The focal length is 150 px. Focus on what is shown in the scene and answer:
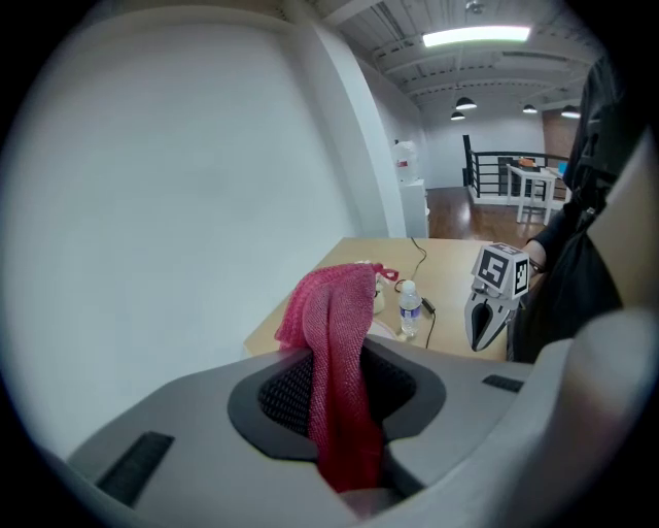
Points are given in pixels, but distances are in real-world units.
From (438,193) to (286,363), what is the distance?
15.138 feet

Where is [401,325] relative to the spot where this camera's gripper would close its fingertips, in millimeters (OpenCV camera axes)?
(245, 179, 399)

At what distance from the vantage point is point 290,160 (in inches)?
32.34

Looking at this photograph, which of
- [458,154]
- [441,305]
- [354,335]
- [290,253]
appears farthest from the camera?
[458,154]

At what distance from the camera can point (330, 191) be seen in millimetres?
1092

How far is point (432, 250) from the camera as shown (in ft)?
2.447

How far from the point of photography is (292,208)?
2.873 feet

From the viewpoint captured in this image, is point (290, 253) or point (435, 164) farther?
point (435, 164)

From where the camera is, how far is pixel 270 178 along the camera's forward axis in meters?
0.746

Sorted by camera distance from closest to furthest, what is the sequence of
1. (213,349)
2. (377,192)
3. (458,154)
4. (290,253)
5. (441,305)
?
(441,305), (213,349), (290,253), (377,192), (458,154)

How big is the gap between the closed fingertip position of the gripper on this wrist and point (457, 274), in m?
0.706

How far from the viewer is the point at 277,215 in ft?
2.647

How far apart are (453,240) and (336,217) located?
0.811 metres

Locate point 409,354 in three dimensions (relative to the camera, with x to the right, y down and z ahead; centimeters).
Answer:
(4.1, 4.9, 7.0)

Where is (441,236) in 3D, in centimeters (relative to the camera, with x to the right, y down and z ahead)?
(161.5, -35.9, 198.4)

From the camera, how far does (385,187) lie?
1.237 meters

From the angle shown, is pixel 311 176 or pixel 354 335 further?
pixel 311 176

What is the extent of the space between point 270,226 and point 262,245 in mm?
114

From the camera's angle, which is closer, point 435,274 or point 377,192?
point 435,274

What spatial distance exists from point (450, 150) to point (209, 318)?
5.797 metres

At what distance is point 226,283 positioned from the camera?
63.7cm

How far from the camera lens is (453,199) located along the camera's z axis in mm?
2757

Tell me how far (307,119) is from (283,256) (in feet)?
3.188

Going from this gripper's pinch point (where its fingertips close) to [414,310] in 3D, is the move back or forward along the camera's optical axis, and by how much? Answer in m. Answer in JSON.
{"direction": "forward", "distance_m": 0.267}

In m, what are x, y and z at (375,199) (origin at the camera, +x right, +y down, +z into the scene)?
(0.369, -0.513, 1.216)

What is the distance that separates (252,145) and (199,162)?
11.28 inches

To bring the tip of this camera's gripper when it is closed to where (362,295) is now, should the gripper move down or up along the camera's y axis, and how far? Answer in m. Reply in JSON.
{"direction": "up", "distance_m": 0.031}
